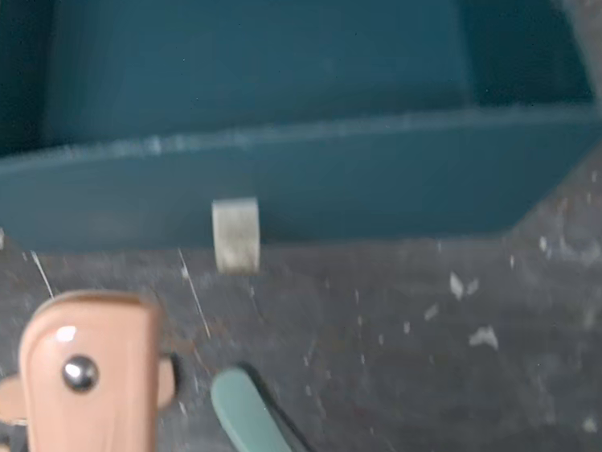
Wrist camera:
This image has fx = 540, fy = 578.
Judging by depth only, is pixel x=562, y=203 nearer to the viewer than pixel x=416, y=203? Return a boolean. False
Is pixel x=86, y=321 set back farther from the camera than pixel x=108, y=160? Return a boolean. False
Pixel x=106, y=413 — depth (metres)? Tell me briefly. The camera is 0.074 m from pixel x=106, y=413.
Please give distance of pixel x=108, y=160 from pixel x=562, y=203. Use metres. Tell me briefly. I get 0.237 m.
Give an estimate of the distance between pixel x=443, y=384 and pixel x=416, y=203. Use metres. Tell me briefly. Somewhere around 0.110 m.
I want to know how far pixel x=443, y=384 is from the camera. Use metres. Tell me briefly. Looks like 0.282 m.
